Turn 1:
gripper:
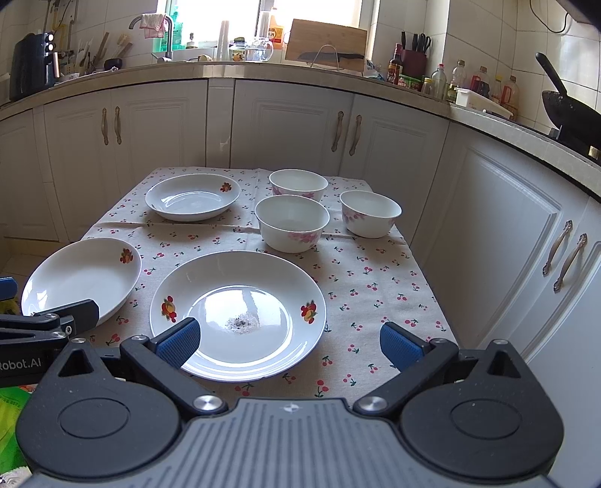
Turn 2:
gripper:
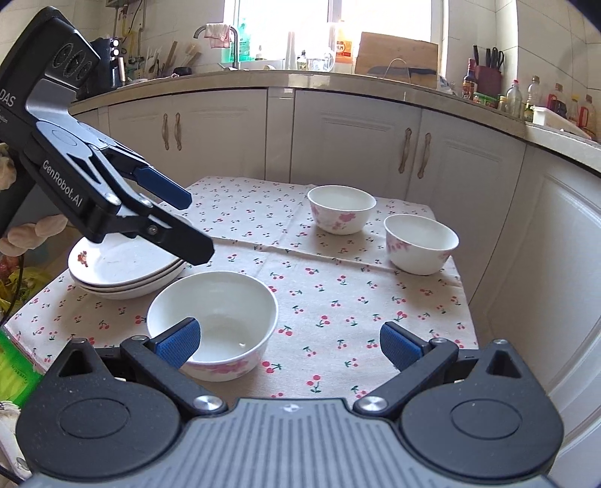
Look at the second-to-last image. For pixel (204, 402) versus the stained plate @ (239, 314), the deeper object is the stained plate @ (239, 314).
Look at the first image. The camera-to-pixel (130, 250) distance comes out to 32.6 centimeters.
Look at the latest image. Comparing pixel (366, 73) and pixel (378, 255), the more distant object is pixel (366, 73).
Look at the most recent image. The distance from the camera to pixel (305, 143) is 80.2 centimeters.
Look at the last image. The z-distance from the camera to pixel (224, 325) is 26.3 centimeters.
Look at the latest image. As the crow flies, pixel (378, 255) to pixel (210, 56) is 134.8 centimeters.
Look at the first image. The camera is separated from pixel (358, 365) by 25.9 centimeters.
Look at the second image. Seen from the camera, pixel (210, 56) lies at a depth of 110.0 centimeters.
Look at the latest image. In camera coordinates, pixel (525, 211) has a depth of 61.0 centimeters.
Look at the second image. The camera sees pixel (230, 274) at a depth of 26.0 centimeters.
